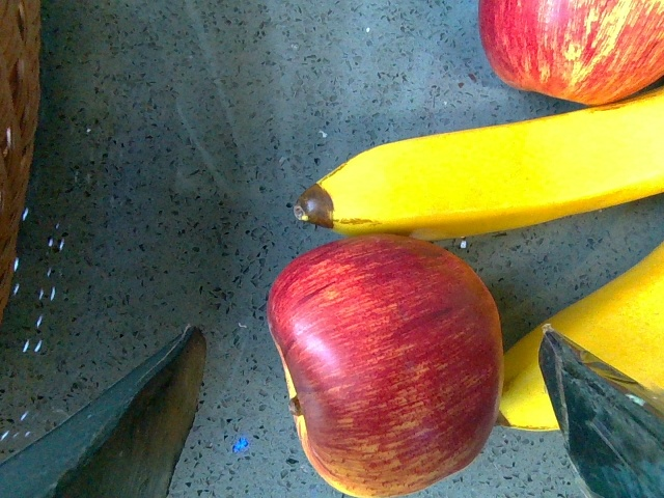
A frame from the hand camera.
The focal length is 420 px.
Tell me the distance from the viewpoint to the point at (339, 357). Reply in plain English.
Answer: Around 9.6 cm.
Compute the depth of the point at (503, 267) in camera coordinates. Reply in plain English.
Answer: Approximately 17.7 cm.
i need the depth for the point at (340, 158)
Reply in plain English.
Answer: Depth: 17.6 cm.
